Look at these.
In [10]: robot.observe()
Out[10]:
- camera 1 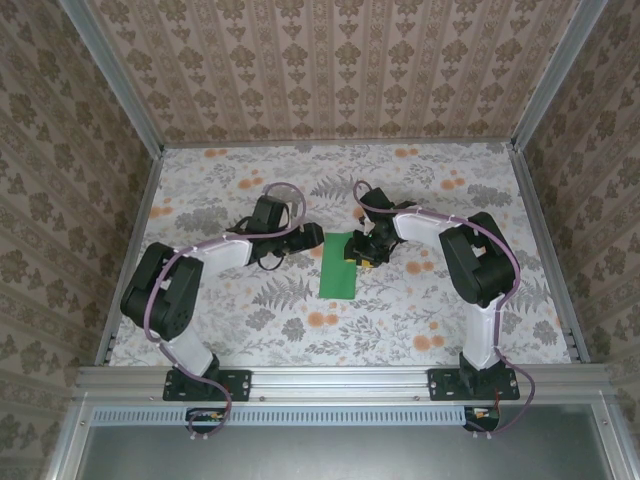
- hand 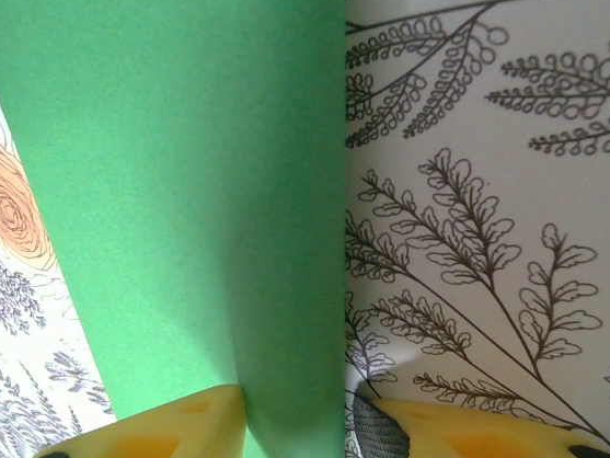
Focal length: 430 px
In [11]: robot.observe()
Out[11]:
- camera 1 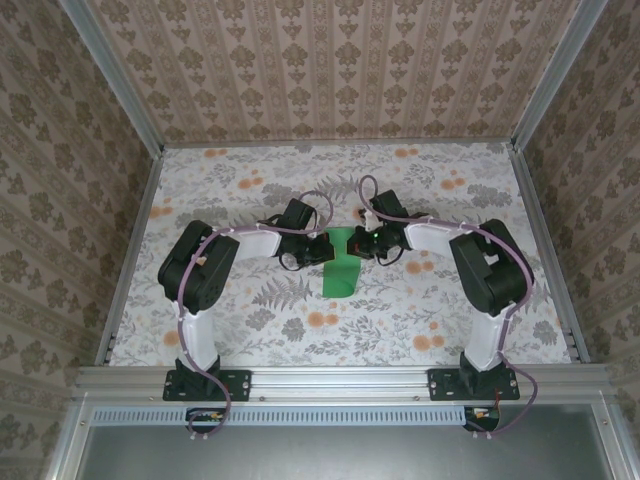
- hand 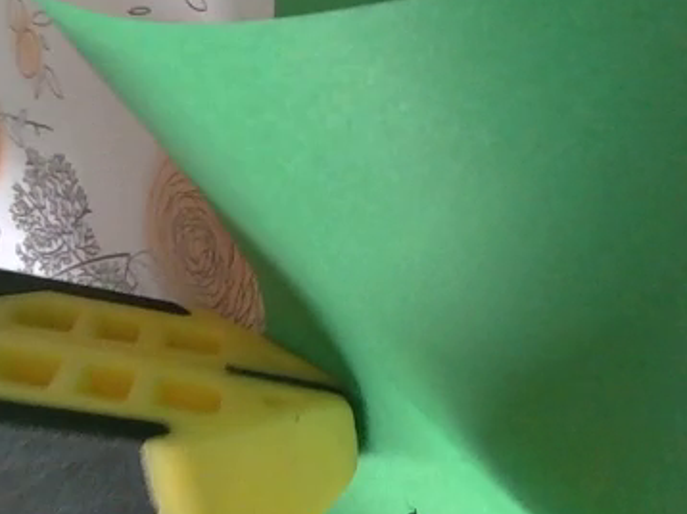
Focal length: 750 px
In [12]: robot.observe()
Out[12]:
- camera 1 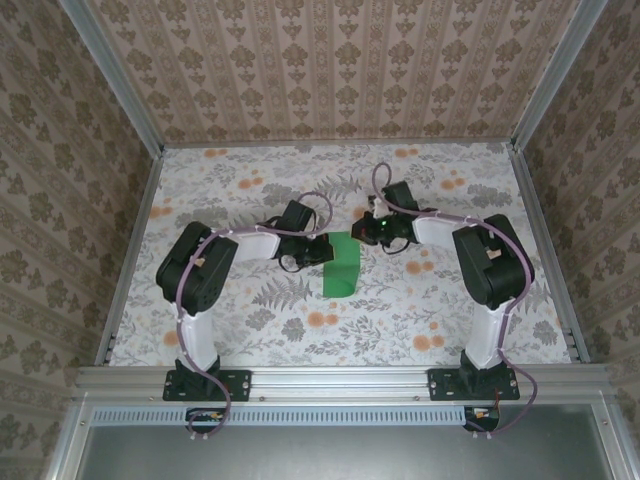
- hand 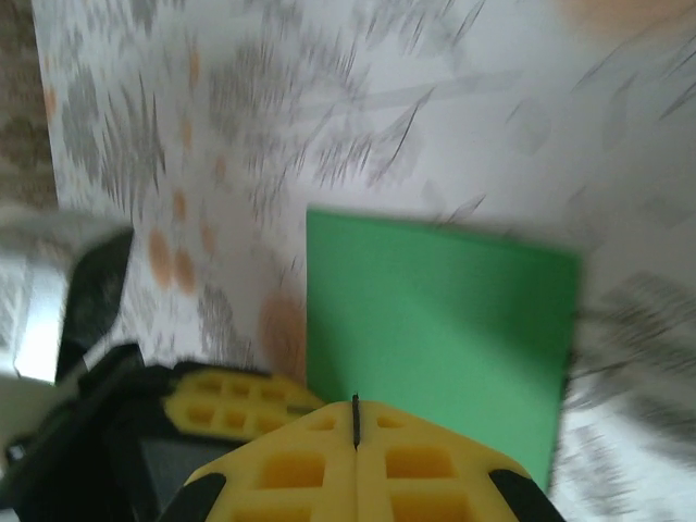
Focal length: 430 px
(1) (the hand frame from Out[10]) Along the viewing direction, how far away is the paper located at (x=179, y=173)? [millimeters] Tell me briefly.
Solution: The depth is 81 mm.
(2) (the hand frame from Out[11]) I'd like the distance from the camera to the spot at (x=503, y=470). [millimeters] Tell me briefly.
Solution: Close to 106 mm.
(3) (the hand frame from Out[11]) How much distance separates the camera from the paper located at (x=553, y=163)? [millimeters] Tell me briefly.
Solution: I'd estimate 86 mm.
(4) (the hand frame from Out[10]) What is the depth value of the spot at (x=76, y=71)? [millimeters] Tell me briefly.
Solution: 85 mm from the camera.
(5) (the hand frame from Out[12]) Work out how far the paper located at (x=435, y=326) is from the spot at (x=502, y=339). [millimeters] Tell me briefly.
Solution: That's roughly 21 mm.
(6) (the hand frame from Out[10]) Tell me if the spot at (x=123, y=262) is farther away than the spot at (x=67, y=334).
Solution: no
